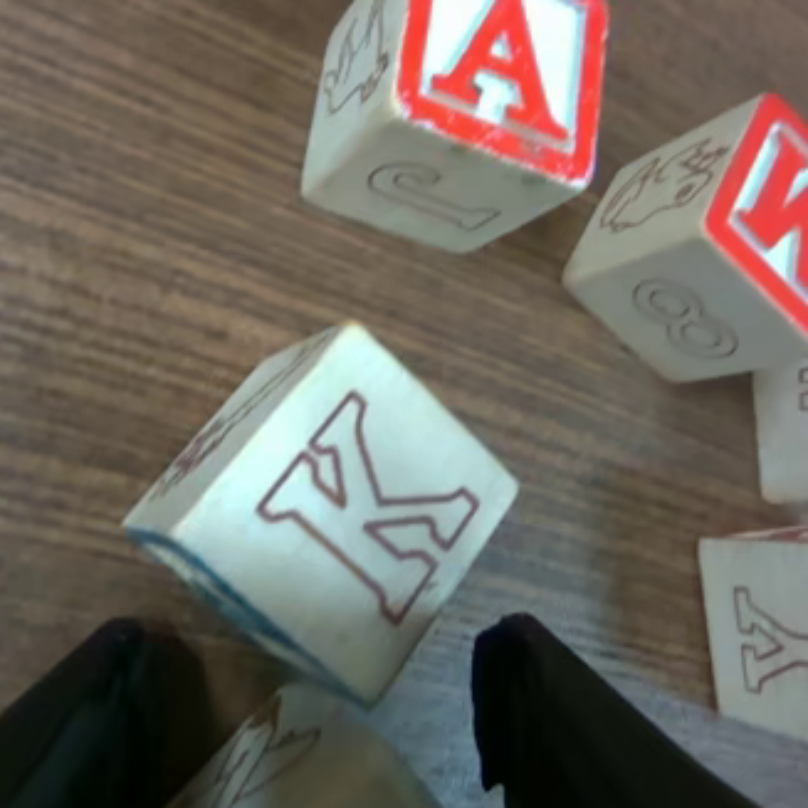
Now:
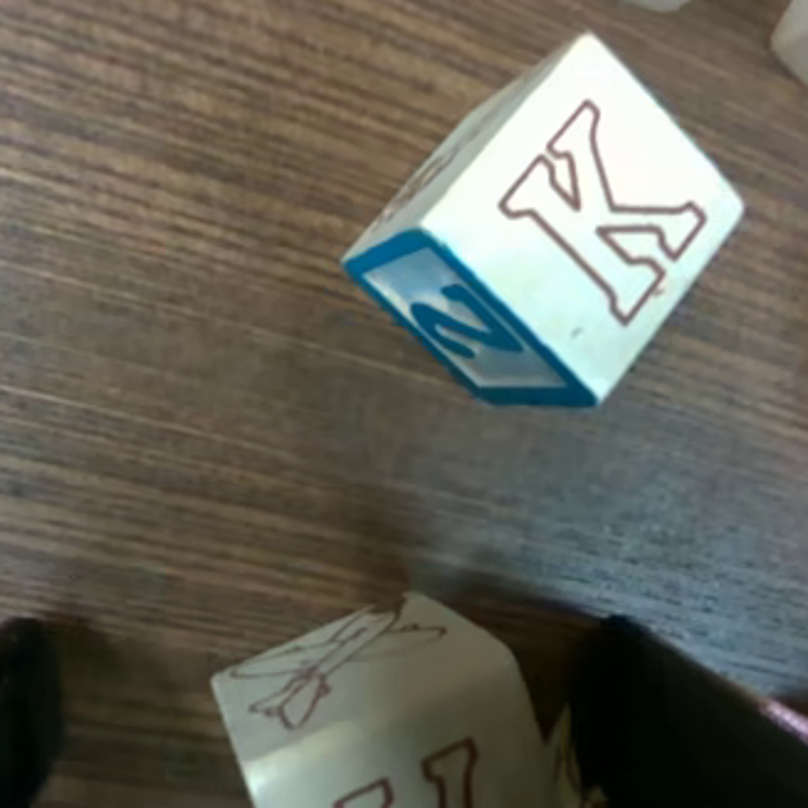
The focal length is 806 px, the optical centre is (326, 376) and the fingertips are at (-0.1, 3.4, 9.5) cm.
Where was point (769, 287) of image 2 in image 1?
[573, 517]
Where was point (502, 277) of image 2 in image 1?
[262, 589]
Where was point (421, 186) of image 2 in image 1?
[187, 470]
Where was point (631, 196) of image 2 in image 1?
[400, 487]
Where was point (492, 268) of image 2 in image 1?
[251, 578]
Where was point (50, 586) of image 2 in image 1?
out of view
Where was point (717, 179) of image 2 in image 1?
[491, 461]
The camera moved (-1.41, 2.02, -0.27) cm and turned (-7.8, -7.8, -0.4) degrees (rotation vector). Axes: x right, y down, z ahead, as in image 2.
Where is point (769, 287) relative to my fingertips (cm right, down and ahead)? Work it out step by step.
Match in image 1: (573, 517)
Lens distortion: small
Without the rotation = (573, 517) rotated by (7.8, 7.8, 0.4) degrees = (694, 412)
Shift in y = 412 - 287 = 125 px
Pixels from centre = 412 - 376 = 36 px
Depth = (focal length * move down - pixels from centre * move ahead) / shift = (806 * 2.02 - 36 * (-0.27)) / 125 = (1628.12 - (-9.72)) / 125 = 1637.84 / 125 = 13.1 cm
Right of the camera = (x - centre x) * depth / focal length = (769 - 326) * 13.1 / 806 = 7.2 cm
Down from the camera = (y - centre y) * depth / focal length = (287 - 376) * 13.1 / 806 = -1.4 cm
Offset = (right, down, depth) - fingertips = (7.2, -1.4, 13.1) - (-0.1, 3.4, 9.5) = (7.3, -4.8, 3.6) cm
Between the fingers? no
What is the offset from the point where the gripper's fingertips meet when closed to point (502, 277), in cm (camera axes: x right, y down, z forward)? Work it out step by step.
Match in image 1: (262, 589)
Lens distortion: small
Without the rotation = (262, 589) rotated by (7.8, 7.8, 0.4) degrees = (371, 475)
Shift in y = 475 - 277 = 198 px
Pixels from centre = 475 - 376 = 99 px
Depth = (focal length * move down - pixels from centre * move ahead) / shift = (806 * 2.02 - 99 * (-0.27)) / 198 = (1628.12 - (-26.73)) / 198 = 1654.85 / 198 = 8.4 cm
Right of the camera = (x - centre x) * depth / focal length = (502 - 326) * 8.4 / 806 = 1.8 cm
Down from the camera = (y - centre y) * depth / focal length = (277 - 376) * 8.4 / 806 = -1.0 cm
Offset = (right, down, depth) - fingertips = (1.8, -1.0, 8.4) - (-0.1, 3.4, 9.5) = (1.9, -4.4, -1.1) cm
Between the fingers? no
